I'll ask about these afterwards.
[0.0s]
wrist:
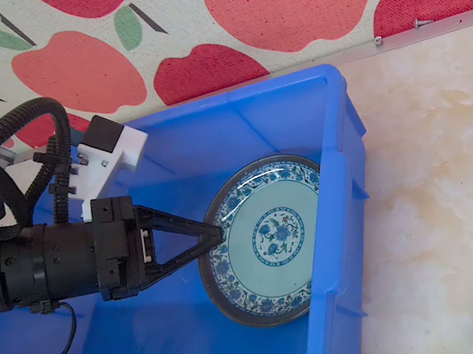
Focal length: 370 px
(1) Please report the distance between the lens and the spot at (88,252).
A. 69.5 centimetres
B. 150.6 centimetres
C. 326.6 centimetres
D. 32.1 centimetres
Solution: D. 32.1 centimetres
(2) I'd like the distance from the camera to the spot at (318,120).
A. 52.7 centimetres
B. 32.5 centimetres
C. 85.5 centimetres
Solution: B. 32.5 centimetres
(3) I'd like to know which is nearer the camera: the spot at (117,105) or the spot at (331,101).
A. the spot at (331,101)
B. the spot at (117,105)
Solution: A. the spot at (331,101)
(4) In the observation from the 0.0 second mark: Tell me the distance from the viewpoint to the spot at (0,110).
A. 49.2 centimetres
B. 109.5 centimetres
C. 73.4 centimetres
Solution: C. 73.4 centimetres
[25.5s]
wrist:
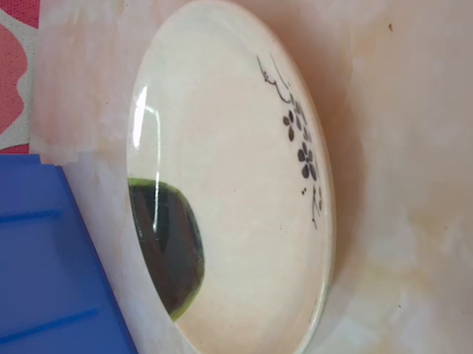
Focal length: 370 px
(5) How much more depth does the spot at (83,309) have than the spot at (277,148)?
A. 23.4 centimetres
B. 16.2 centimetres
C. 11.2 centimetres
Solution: B. 16.2 centimetres
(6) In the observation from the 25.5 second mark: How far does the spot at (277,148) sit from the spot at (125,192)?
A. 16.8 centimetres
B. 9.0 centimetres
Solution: A. 16.8 centimetres
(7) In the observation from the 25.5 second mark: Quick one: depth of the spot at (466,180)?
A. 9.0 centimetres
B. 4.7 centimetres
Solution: A. 9.0 centimetres
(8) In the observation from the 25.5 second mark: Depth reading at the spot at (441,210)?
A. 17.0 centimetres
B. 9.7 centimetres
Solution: B. 9.7 centimetres
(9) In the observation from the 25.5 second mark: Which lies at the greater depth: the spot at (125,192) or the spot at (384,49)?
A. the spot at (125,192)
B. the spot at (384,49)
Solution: A. the spot at (125,192)
